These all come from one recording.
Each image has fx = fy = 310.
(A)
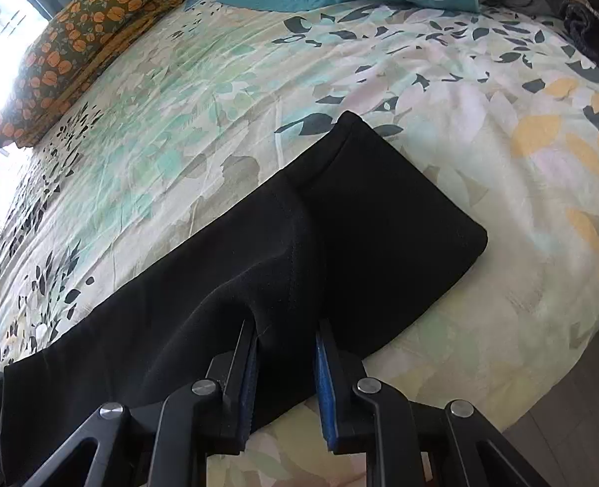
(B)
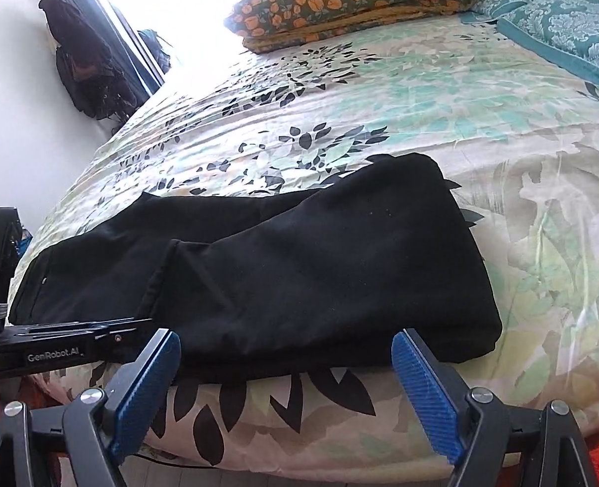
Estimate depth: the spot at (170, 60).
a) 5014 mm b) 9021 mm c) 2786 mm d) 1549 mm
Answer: c
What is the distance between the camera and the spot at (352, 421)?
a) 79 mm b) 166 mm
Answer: b
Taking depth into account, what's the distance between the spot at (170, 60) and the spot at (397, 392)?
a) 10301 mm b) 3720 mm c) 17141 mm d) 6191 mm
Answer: b
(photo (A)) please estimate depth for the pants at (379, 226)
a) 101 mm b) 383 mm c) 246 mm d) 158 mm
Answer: d
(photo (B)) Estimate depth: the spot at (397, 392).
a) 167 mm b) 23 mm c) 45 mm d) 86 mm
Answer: a
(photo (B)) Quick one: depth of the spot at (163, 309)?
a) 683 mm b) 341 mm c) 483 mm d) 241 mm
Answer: d
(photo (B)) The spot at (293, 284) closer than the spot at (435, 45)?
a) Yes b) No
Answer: a
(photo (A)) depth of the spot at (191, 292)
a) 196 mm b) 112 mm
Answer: a
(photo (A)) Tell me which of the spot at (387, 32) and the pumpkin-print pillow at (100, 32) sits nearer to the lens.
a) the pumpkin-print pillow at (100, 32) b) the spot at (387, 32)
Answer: b
